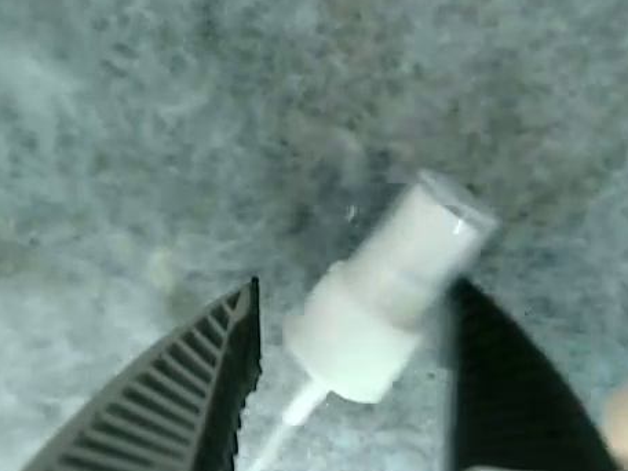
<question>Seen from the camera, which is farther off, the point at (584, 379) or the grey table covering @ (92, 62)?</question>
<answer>Looks like the point at (584, 379).</answer>
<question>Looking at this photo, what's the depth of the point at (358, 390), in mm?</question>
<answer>Maybe 119 mm.</answer>
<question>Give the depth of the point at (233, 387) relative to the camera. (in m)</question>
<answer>Its depth is about 0.108 m.</answer>
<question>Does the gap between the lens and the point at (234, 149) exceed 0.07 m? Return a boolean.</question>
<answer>true</answer>
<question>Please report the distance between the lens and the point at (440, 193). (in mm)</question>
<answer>Estimated at 115 mm.</answer>
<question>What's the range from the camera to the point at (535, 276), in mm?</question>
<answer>134 mm or so.</answer>
